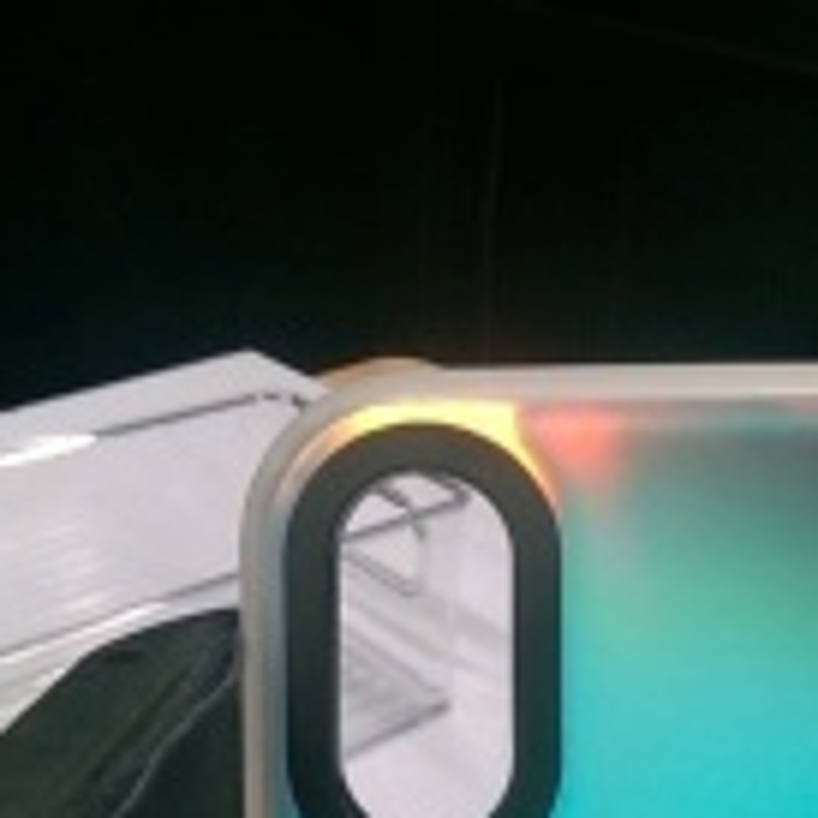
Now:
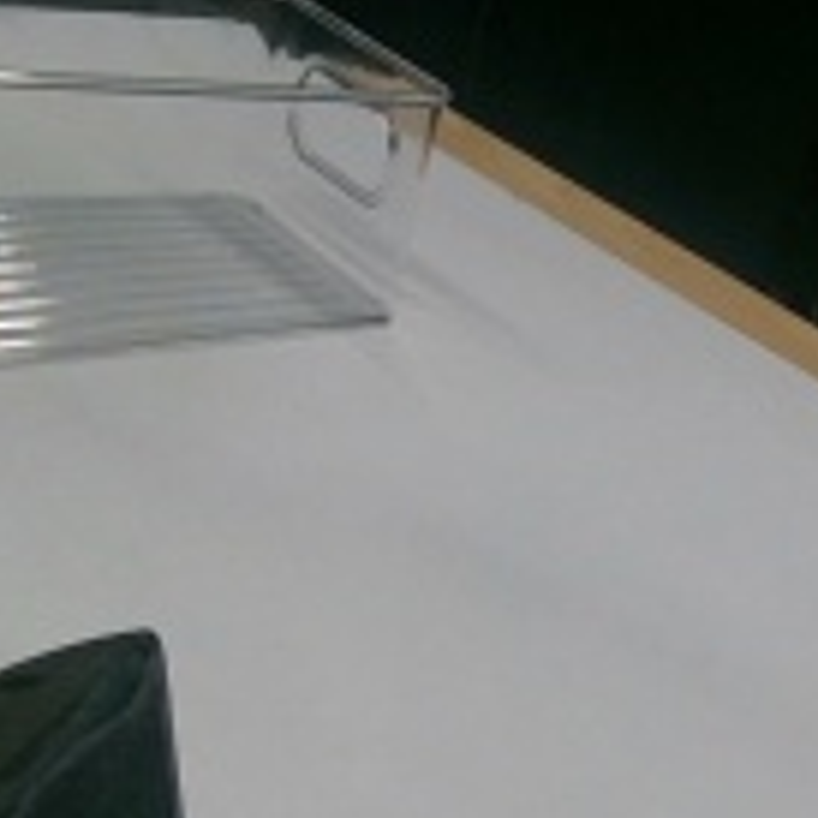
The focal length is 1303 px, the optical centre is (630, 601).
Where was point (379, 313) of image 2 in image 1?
[438, 700]
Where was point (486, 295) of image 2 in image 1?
hidden
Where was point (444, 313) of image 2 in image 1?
[506, 672]
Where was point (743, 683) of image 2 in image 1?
out of view
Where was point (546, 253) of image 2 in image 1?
hidden
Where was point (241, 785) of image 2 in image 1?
out of view
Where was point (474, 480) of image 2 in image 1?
out of view
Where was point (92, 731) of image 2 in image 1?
on the gripper
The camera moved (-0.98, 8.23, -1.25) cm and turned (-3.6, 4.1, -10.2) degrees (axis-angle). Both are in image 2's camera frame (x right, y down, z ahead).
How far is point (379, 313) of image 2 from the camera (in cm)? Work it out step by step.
Match in image 1: (438, 700)
Lens distortion: small
With the camera's turn undone = (438, 700) rotated by (3.6, -4.1, 10.2) degrees = (335, 575)
Parallax in y = 575 - 313 = 262 px
Pixels from centre = 575 - 601 = -26 px
Depth = (focal length · move down - pixels from centre · move ahead) / parallax = (1303 · 8.23 - (-26) · (-1.25)) / 262 = (10723.69 - 32.5) / 262 = 10691.19 / 262 = 40.8 cm
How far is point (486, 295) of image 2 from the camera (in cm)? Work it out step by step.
Match in image 1: hidden, so can't triangulate
Estimated depth ≈ 45.2 cm
